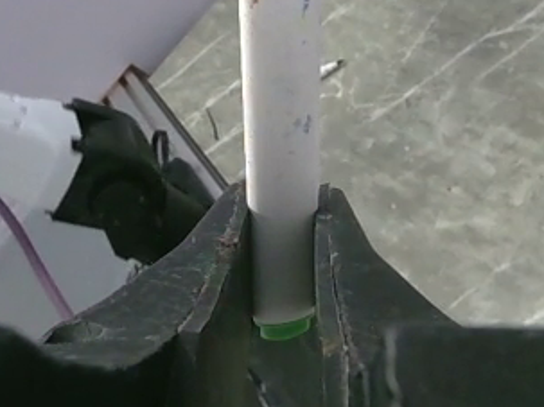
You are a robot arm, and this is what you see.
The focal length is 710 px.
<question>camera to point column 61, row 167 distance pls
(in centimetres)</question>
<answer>46.3</answer>
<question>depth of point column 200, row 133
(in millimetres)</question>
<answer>663</answer>
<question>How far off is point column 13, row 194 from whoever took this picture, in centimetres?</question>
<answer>46.5</answer>
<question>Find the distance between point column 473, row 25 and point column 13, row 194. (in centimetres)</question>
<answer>33.9</answer>
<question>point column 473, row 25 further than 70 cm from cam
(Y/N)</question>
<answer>N.</answer>
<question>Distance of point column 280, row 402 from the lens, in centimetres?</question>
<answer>46.7</answer>
